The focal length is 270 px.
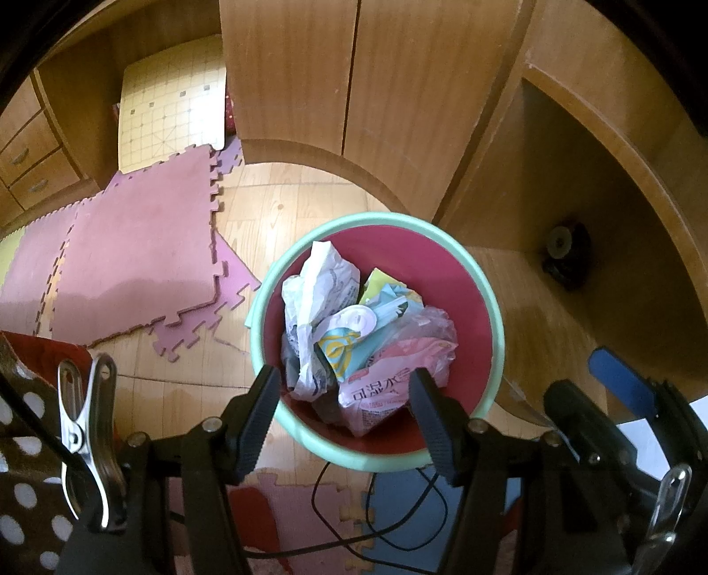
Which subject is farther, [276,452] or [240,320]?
[240,320]

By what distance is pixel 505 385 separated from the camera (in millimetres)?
367

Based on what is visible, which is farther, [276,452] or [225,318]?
[225,318]

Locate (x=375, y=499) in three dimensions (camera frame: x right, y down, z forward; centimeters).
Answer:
(5.2, 33.2, 36.7)

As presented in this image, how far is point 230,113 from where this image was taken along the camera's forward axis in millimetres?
656

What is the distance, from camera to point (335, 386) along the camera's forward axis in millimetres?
299

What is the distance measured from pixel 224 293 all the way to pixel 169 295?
12.6 centimetres

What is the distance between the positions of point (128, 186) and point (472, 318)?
989 mm

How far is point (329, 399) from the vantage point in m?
0.304

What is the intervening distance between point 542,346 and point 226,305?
1.948ft

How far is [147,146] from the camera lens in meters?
0.627

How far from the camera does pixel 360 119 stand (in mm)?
439

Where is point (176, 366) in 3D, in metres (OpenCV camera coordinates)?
(-0.319, 0.122, 0.439)

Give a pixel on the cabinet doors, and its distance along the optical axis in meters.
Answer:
[354,80], 0.373 meters

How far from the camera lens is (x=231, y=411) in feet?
0.265

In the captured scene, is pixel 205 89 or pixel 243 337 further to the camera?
pixel 205 89

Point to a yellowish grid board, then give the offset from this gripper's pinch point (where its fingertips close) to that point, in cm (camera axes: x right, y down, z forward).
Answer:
(173, 106), offset (-56.2, -67.8, 45.8)

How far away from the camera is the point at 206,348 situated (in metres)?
0.459

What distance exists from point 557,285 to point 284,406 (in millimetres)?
568
